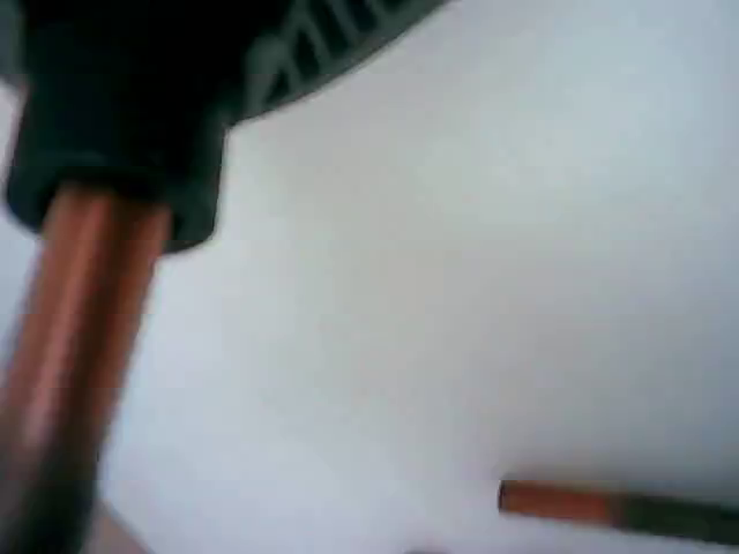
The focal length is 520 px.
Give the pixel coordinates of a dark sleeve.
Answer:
(117, 128)

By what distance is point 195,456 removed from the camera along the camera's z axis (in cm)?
22.5

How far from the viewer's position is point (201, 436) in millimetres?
230
